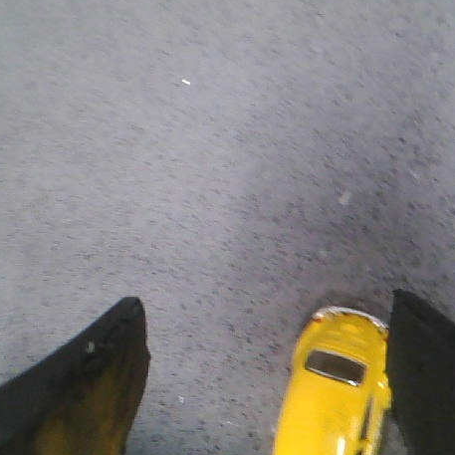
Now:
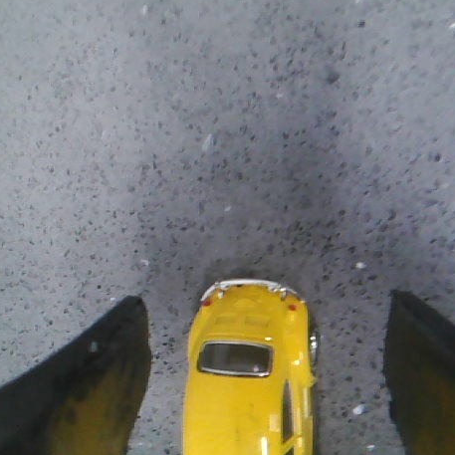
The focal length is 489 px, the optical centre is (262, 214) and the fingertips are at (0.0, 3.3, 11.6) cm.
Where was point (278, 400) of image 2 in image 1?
[362, 407]
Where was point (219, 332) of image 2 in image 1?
[325, 343]
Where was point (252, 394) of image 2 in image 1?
[344, 397]
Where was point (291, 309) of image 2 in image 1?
[385, 341]
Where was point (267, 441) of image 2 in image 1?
[346, 436]
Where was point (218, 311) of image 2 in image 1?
[326, 328]
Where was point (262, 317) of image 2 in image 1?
[361, 341]
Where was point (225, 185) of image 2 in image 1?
[352, 234]
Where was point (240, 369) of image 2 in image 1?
[339, 376]
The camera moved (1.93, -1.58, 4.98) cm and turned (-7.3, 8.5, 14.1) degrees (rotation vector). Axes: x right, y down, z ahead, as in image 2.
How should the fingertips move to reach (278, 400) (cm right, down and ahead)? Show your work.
Match in image 1: (362, 407)
Lens distortion: small
Corrected for the turn = (362, 407) rotated by (7.3, -8.5, -14.1) degrees = (320, 316)
Shift in y = 316 - 400 = -84 px
Pixels from centre = 316 - 214 = 102 px
Depth = (focal length · move down - pixels from centre · move ahead) / shift = (489 · (-1.58) - 102 · 4.98) / (-84) = (-772.62 - 507.96) / (-84) = -1280.58 / (-84) = 15.2 cm
Right of the camera = (x - centre x) · depth / focal length = (278 - 262) · 15.2 / 489 = 0.5 cm
Down from the camera = (y - centre y) · depth / focal length = (400 - 214) · 15.2 / 489 = 5.8 cm
From the fingertips = (right, down, depth) - fingertips = (0.5, 5.8, 15.2) - (0.0, 3.3, 11.6) = (0.5, 2.5, 3.6) cm
Between the fingers? no
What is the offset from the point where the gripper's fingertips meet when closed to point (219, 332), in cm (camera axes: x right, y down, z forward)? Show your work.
Match in image 1: (325, 343)
Lens distortion: small
Corrected for the turn = (325, 343) rotated by (7.3, -8.5, -14.1) degrees = (273, 268)
Shift in y = 268 - 332 = -64 px
Pixels from centre = 268 - 214 = 54 px
Depth = (focal length · move down - pixels from centre · move ahead) / shift = (489 · (-1.58) - 54 · 4.98) / (-64) = (-772.62 - 268.92) / (-64) = -1041.54 / (-64) = 16.3 cm
Right of the camera = (x - centre x) · depth / focal length = (219 - 262) · 16.3 / 489 = -1.4 cm
Down from the camera = (y - centre y) · depth / focal length = (332 - 214) · 16.3 / 489 = 3.9 cm
From the fingertips = (right, down, depth) - fingertips = (-1.4, 3.9, 16.3) - (0.0, 3.3, 11.6) = (-1.4, 0.6, 4.7) cm
Between the fingers? no
